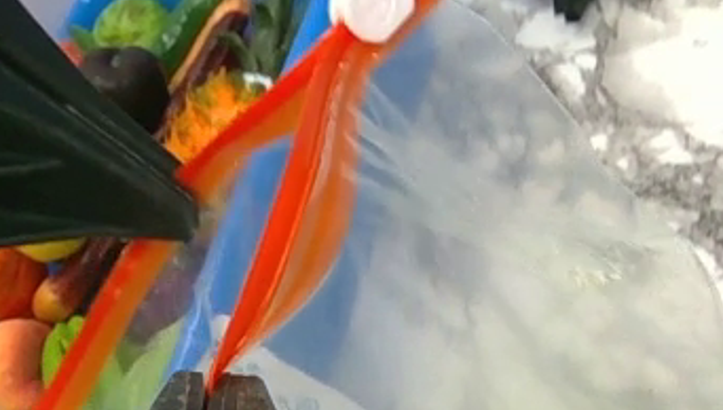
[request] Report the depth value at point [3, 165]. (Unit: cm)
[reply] 22.4 centimeters.
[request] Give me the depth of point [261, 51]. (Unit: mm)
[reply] 549 millimeters.
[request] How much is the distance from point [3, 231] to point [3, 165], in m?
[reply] 0.024 meters.
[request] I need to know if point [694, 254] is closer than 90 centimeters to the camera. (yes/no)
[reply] Yes.
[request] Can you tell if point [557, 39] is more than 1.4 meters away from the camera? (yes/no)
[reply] No.
